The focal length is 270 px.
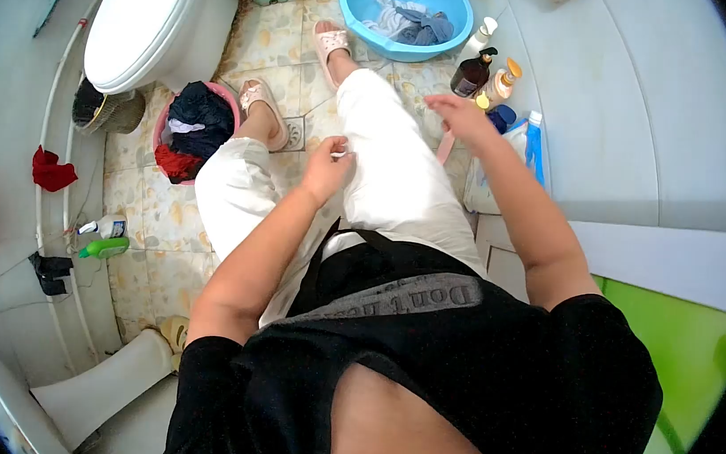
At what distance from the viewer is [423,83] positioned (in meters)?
0.76

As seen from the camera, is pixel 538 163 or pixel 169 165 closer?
pixel 538 163

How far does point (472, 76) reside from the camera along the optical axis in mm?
636

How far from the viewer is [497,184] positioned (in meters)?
0.34

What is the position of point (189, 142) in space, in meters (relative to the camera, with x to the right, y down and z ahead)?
(-0.460, -0.219, 0.591)

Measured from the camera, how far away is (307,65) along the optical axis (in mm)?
747

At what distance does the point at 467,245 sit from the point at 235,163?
0.40 metres

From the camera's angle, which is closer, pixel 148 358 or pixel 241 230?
pixel 241 230

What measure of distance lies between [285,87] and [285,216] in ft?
2.00

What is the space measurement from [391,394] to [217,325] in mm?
177

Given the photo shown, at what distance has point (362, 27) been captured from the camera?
22.67 inches

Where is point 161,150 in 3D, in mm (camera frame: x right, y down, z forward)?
(-558, -203, 583)

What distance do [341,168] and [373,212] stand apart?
81 mm

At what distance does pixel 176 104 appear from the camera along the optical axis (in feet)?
1.88

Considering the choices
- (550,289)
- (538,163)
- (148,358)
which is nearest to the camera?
(550,289)

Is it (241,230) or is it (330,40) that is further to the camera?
(330,40)

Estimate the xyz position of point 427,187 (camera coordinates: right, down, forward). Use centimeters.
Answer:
(9.7, -5.8, 39.8)

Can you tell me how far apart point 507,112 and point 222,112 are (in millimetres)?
764

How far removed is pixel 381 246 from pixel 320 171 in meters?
0.14

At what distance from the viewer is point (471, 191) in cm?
74.8

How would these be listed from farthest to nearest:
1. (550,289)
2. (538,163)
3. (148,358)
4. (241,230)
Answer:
(148,358)
(538,163)
(241,230)
(550,289)

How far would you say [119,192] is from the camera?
2.307 ft

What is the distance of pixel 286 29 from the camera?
2.355 feet
